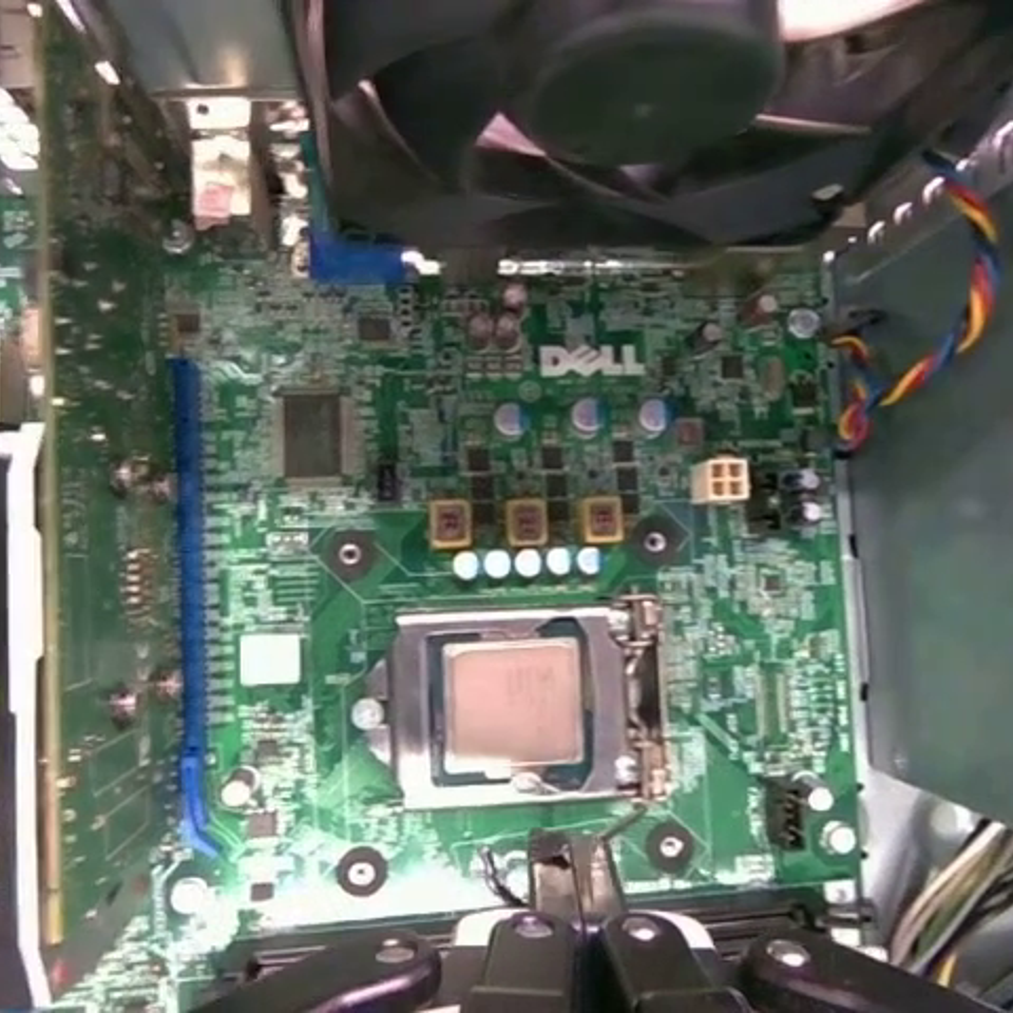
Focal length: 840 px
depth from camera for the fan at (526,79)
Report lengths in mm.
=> Roughly 108 millimetres from the viewpoint.
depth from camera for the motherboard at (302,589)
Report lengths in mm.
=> Roughly 200 millimetres from the viewpoint.
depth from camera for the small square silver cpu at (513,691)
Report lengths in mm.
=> Roughly 198 millimetres from the viewpoint.
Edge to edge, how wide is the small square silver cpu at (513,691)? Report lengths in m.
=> It measures about 0.032 metres.
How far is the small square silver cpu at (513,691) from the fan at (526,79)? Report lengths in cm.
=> Approximately 13.3 centimetres.
